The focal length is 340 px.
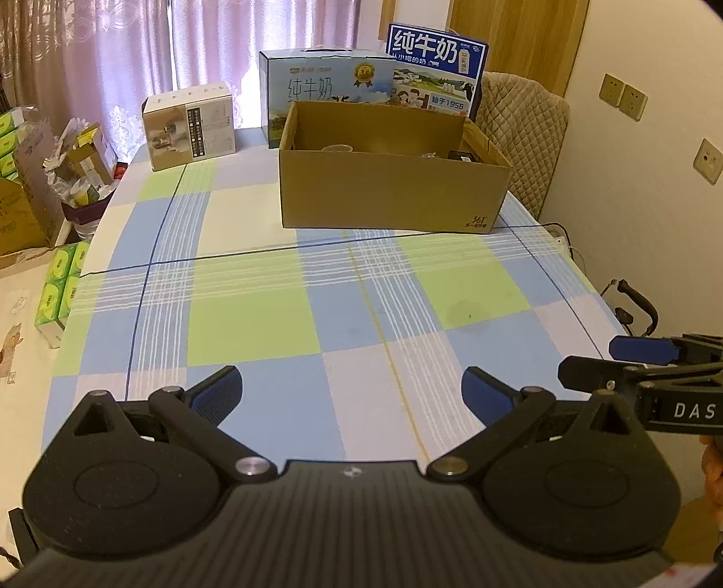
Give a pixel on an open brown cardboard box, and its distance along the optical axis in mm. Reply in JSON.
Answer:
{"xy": [388, 190], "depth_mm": 443}

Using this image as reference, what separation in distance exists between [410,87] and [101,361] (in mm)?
778

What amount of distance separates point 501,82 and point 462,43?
24.0cm

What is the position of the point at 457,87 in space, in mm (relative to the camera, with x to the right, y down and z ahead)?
(234, -446, 634)

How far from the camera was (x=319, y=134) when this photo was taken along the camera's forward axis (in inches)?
22.47

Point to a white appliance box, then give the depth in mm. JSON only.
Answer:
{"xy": [192, 124], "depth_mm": 536}

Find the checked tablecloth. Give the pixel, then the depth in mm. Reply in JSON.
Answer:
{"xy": [280, 317], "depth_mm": 376}

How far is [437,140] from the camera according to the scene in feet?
1.95

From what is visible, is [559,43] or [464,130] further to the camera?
[559,43]

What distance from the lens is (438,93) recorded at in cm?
65.8

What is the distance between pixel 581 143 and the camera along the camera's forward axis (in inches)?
32.44

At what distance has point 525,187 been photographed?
0.98 m

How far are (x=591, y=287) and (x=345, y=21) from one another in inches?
56.26

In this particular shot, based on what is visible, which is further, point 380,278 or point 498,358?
point 380,278

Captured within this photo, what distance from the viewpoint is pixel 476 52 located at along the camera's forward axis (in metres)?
0.56

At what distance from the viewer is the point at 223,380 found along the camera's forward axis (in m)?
0.12

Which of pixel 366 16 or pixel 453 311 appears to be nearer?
pixel 453 311

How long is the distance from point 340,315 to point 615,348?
0.934 ft

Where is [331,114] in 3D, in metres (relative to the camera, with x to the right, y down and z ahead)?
(-0.037, -0.307, 0.544)

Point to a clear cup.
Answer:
(336, 148)

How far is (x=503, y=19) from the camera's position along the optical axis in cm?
61.3
